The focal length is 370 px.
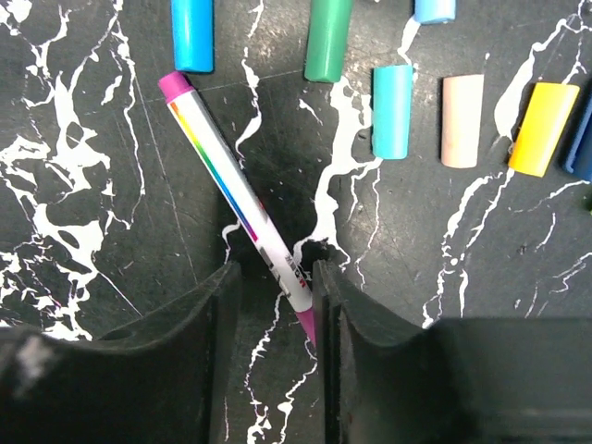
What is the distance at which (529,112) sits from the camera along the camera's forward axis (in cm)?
12.6

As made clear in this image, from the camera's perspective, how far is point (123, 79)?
0.411ft

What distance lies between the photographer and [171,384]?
62 mm

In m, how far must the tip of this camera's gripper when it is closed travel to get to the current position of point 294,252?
0.009

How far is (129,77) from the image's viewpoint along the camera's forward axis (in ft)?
0.410

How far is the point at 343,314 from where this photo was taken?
88mm

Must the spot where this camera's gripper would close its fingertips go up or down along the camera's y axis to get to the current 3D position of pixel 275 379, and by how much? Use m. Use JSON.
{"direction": "down", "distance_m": 0.057}

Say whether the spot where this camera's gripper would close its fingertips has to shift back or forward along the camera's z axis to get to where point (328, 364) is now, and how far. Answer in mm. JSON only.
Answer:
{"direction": "back", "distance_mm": 46}

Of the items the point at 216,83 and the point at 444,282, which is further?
the point at 444,282

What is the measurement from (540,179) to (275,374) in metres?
0.141

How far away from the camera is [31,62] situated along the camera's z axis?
0.123m

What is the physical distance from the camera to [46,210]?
0.142m

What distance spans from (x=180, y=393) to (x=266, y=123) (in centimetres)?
9.3

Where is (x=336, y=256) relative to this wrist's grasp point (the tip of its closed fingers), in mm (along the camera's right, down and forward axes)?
(24, -4, 1)

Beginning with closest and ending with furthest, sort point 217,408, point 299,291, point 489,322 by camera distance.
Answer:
point 489,322, point 217,408, point 299,291

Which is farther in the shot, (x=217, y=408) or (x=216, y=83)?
(x=216, y=83)

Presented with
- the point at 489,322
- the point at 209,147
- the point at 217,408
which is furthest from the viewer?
the point at 209,147

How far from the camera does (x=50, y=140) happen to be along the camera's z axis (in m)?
0.133

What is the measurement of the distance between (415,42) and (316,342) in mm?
115

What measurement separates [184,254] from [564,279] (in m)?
0.162

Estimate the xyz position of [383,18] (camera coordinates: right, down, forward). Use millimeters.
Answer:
(29, -68, 119)

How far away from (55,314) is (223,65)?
0.428 ft

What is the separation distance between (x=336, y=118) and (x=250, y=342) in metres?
0.105

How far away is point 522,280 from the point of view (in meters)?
0.155

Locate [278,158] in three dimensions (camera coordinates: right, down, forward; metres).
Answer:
(-0.007, -0.025, 0.135)

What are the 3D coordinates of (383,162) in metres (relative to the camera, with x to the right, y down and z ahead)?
(0.032, -0.024, 0.136)

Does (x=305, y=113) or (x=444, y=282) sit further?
(x=444, y=282)
